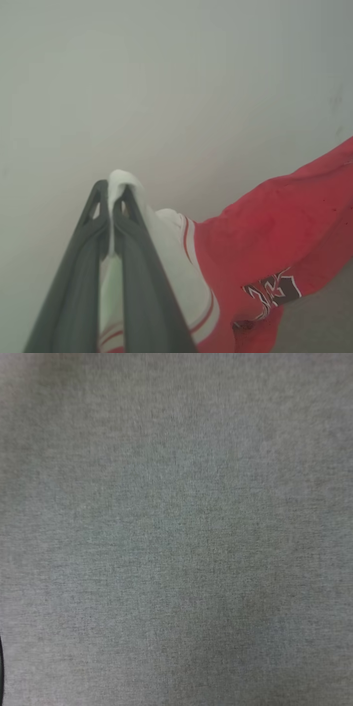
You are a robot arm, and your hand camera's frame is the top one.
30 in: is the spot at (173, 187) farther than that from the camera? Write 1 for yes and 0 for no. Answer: 0
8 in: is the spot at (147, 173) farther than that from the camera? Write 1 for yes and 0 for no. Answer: 1
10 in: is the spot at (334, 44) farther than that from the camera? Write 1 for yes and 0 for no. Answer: 1
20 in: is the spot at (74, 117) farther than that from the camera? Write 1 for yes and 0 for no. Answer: 0
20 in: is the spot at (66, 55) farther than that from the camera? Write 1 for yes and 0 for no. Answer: 0
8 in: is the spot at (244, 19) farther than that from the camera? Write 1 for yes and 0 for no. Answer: 1
